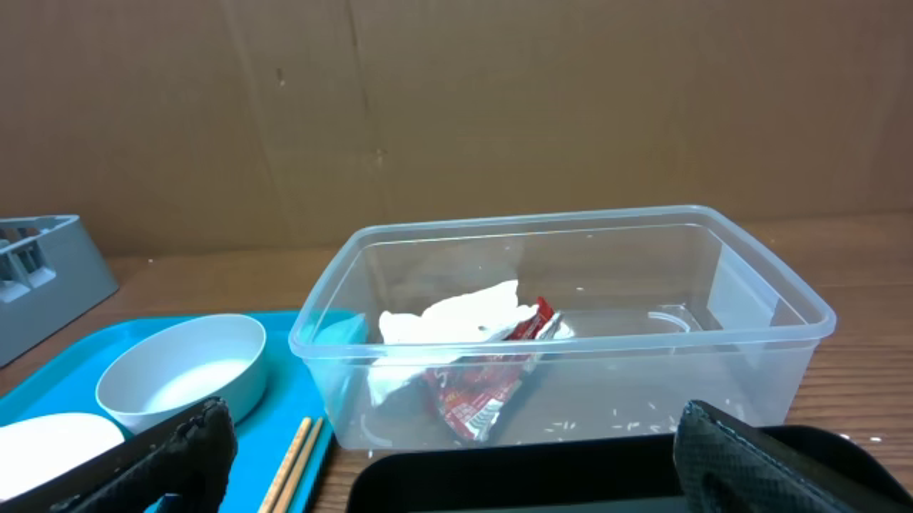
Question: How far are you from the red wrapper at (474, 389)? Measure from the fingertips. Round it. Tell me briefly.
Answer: 8in, roughly.

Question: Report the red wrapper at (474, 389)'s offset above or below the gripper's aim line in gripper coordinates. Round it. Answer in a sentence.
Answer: Go 5in down.

